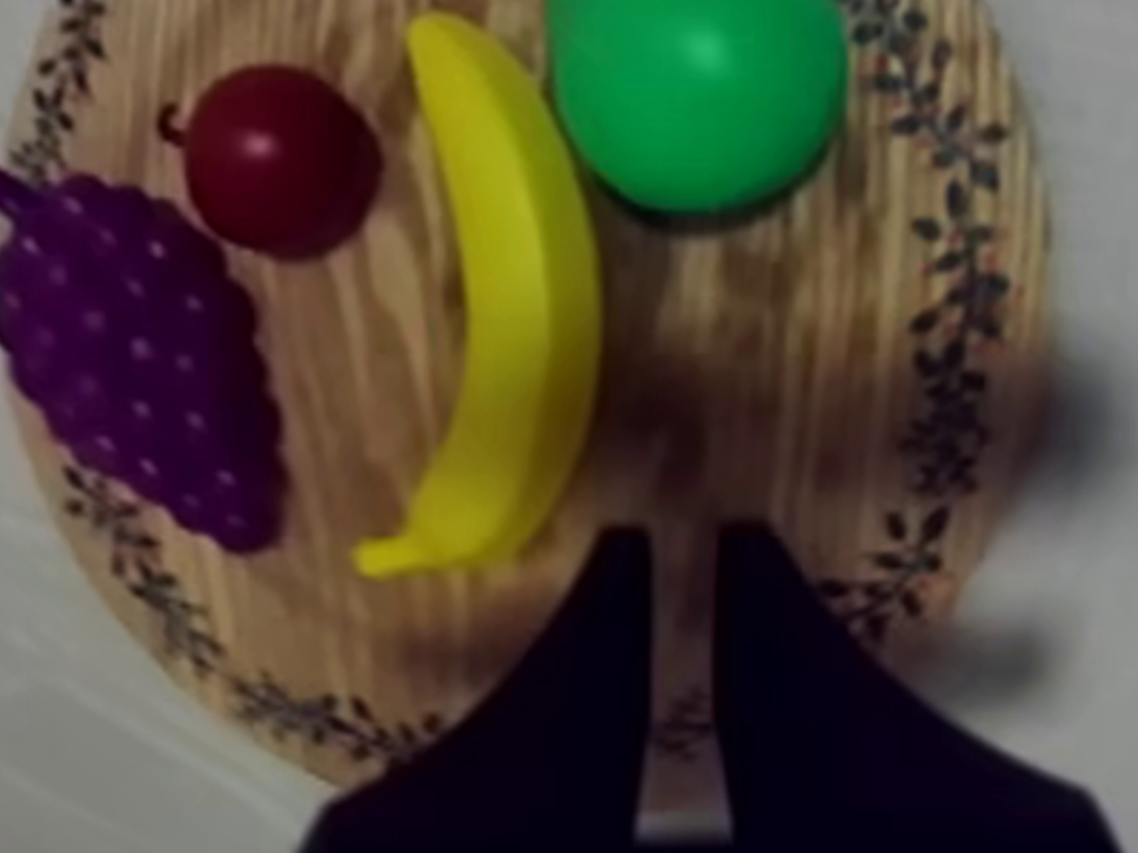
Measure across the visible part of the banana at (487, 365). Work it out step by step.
True size: about 13.3 cm
Endpoints: (468, 564), (517, 62)
Size in pixels = sqrt((517 - 468)^2 + (564 - 62)^2) = 504 px
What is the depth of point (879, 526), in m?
0.289
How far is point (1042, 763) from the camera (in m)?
0.298
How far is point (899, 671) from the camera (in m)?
0.289
